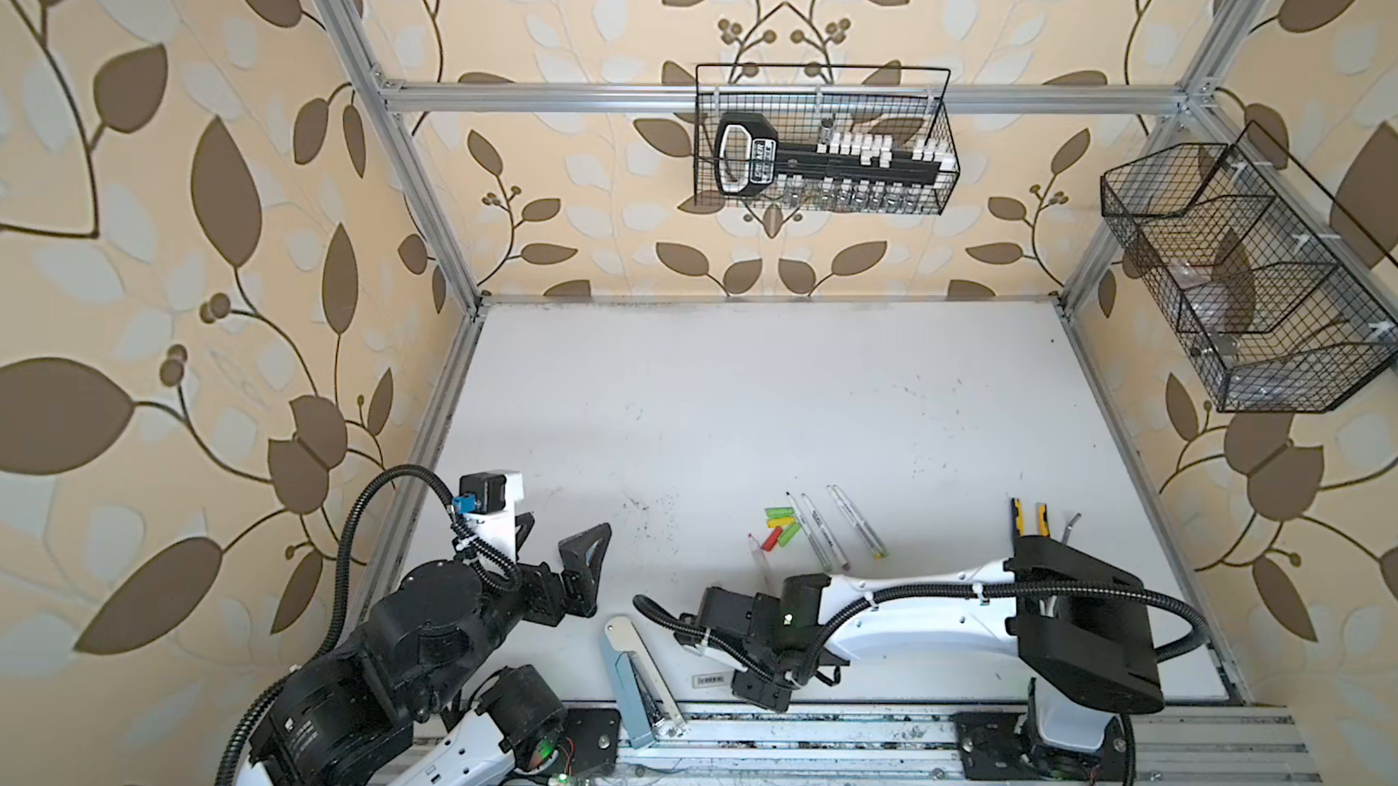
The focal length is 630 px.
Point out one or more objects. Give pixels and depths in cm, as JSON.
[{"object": "blue white stapler", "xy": [650, 712], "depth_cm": 75.3}]
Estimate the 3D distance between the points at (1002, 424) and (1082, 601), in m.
0.605
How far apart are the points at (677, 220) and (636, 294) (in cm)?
21.1
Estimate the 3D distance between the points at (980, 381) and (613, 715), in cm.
78.2
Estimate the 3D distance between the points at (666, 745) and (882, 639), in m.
0.387
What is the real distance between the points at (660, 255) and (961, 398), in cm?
60.8
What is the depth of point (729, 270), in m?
1.232
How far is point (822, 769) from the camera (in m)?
0.741
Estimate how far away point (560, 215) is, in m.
1.129
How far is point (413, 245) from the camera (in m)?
1.107
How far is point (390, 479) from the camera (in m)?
0.564
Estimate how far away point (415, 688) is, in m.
0.471
